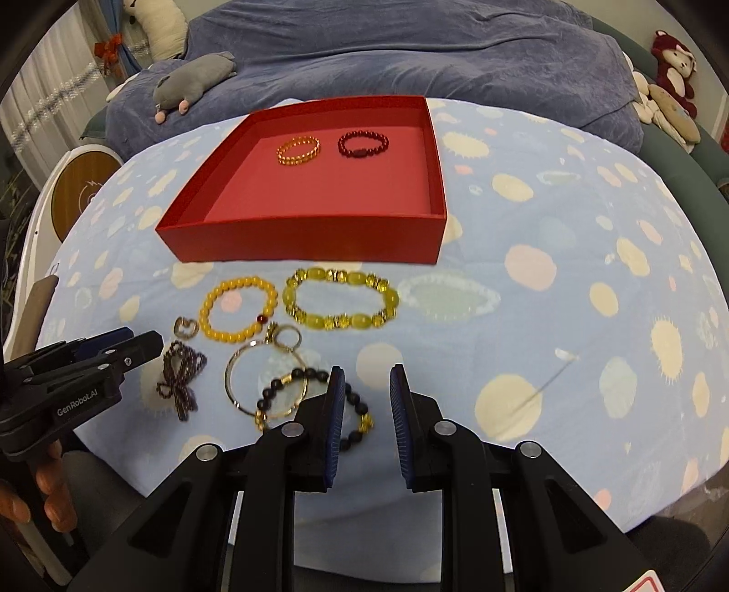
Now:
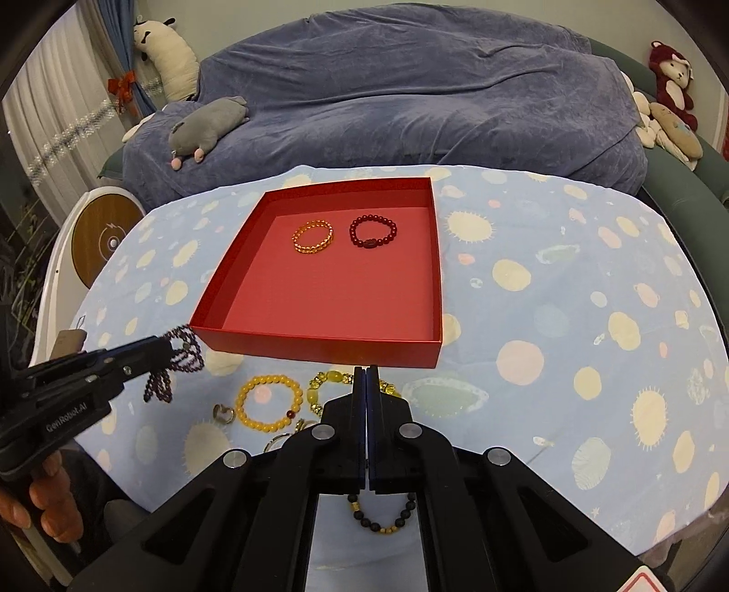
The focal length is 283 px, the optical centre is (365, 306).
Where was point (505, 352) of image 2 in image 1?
[514, 255]
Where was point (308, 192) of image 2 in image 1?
[294, 112]
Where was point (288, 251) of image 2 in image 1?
[271, 164]
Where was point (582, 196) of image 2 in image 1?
[579, 139]
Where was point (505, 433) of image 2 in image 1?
[522, 341]
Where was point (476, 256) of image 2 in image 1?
[474, 168]
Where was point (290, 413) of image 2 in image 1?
[261, 318]
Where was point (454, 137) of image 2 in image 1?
[447, 88]
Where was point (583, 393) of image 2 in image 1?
[601, 308]
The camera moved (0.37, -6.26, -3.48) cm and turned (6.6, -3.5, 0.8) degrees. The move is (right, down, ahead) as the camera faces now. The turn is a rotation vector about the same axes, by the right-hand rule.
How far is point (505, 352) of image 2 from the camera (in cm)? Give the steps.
In image 1: (514, 255)
Lens distortion: too large to triangulate
Depth ≈ 23.7 cm
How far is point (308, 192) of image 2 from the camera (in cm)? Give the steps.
In image 1: (294, 112)
Lens distortion: too large to triangulate
Depth ≈ 37.8 cm
